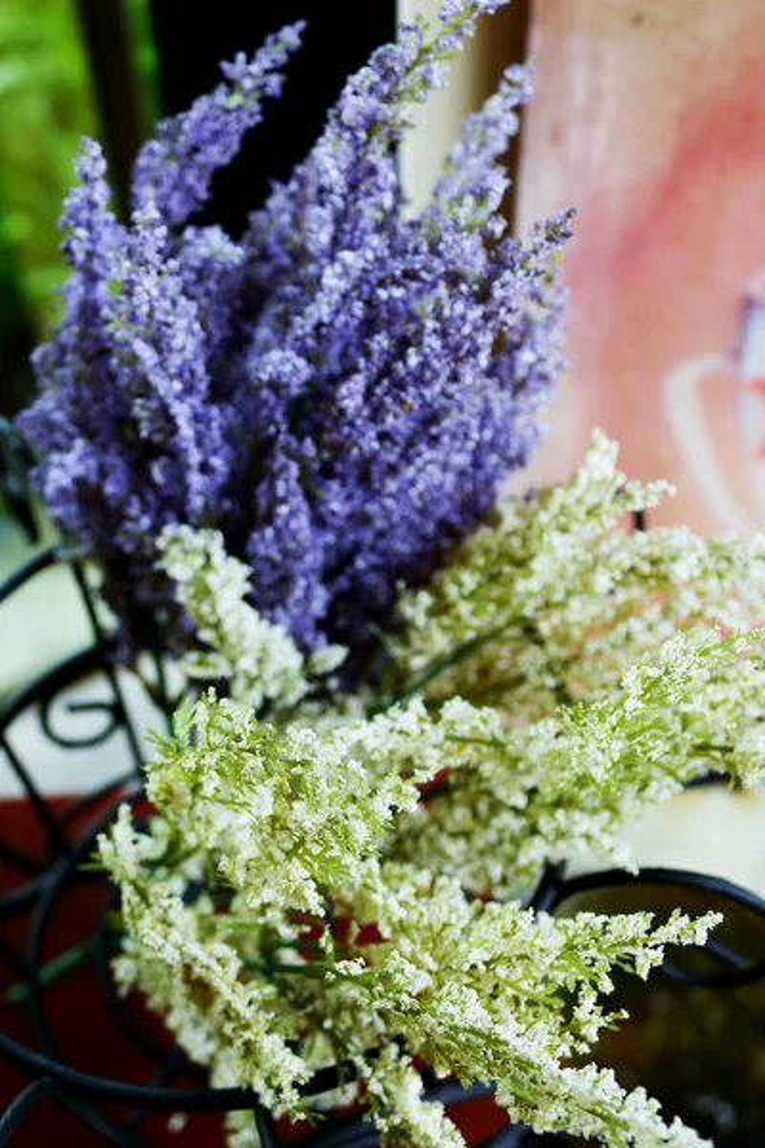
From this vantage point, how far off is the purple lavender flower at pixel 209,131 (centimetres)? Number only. 59.6
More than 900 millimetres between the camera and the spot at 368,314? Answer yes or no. no
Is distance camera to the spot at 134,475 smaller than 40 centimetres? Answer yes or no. no
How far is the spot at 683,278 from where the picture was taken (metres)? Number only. 0.757
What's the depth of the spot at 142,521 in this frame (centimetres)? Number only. 61.7
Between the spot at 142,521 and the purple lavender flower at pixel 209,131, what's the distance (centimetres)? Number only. 14.6
